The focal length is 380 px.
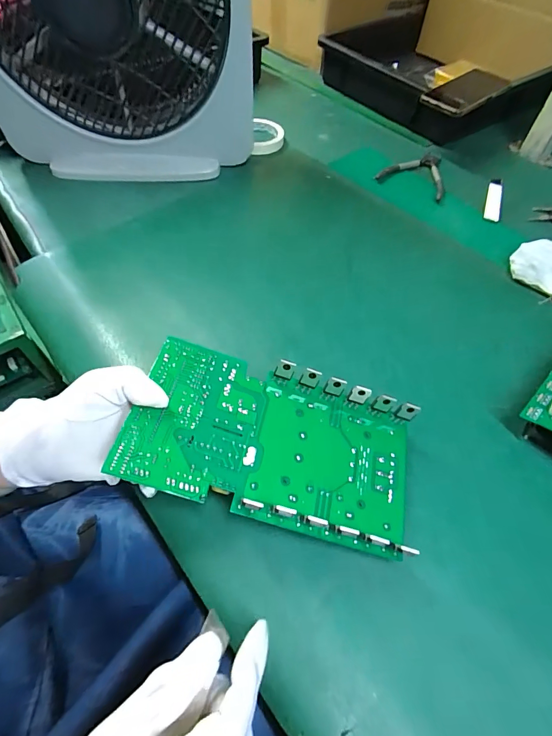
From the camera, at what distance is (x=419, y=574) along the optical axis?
29.2cm

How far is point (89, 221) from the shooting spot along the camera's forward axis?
520 mm

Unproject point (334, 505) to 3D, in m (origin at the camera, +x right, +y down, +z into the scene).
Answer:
(0.046, 0.108, 0.295)

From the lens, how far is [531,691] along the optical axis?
0.819ft

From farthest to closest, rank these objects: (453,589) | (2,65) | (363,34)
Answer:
(363,34), (2,65), (453,589)

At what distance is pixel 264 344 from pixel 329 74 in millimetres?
689

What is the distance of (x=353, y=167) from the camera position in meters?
0.64

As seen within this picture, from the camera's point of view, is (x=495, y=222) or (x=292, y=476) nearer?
(x=292, y=476)

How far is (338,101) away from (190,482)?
83.3 centimetres

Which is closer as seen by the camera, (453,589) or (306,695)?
(306,695)

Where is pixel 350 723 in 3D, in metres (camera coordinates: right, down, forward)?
(0.049, 0.232, 0.245)

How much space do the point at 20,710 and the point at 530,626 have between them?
1.259 feet

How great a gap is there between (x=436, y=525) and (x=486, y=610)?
0.209ft

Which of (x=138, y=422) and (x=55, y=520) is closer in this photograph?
(x=138, y=422)

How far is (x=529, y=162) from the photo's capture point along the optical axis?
26.85 inches

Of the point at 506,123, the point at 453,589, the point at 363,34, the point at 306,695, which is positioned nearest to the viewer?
the point at 306,695

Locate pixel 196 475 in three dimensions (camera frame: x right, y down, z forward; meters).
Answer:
(-0.059, 0.079, 0.278)

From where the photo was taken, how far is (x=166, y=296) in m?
0.47

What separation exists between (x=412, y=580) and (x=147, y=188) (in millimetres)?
610

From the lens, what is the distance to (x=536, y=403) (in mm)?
352

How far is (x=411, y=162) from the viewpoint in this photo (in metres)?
0.64

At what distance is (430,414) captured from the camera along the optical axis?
38.7 centimetres

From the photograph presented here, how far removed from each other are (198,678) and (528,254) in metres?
0.57
